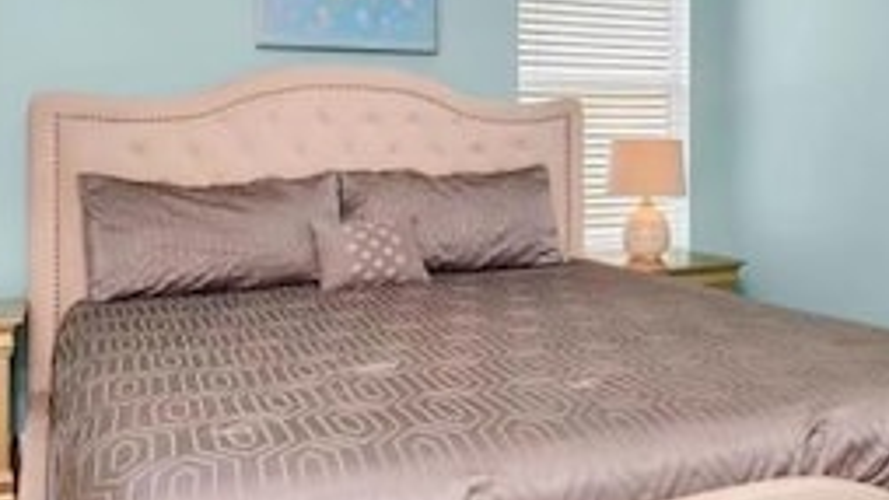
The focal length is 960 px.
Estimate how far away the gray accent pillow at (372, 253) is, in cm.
302.5
